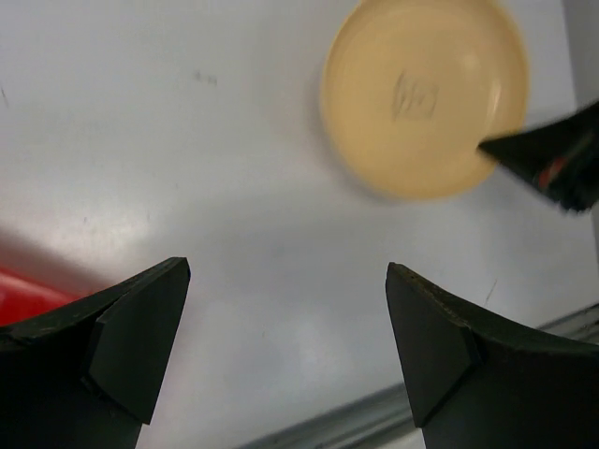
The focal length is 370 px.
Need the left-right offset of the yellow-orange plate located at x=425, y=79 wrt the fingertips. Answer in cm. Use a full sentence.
Taken left-right from the claw, the yellow-orange plate located at x=425, y=79 is located 12.7 centimetres to the right.
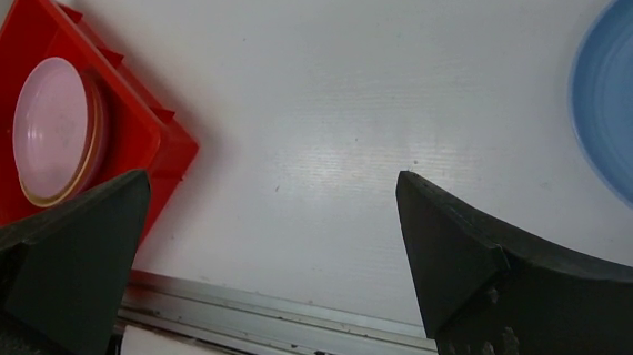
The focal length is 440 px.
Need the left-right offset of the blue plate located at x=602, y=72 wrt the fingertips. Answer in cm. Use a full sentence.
Taken left-right from the claw, the blue plate located at x=602, y=72 is located 23.2 centimetres to the right.
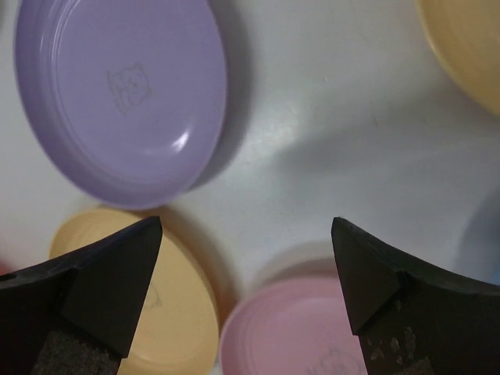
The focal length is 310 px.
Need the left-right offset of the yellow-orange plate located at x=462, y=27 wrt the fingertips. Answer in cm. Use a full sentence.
Taken left-right from the claw, the yellow-orange plate located at x=462, y=27 is located 11.8 centimetres to the right.
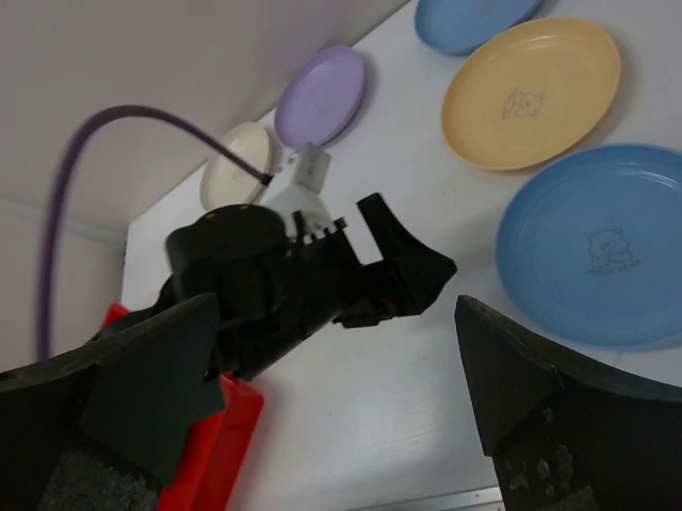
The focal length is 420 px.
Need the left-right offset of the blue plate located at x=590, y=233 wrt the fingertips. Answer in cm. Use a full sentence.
Taken left-right from the claw, the blue plate located at x=590, y=233 is located 24.3 centimetres to the right.
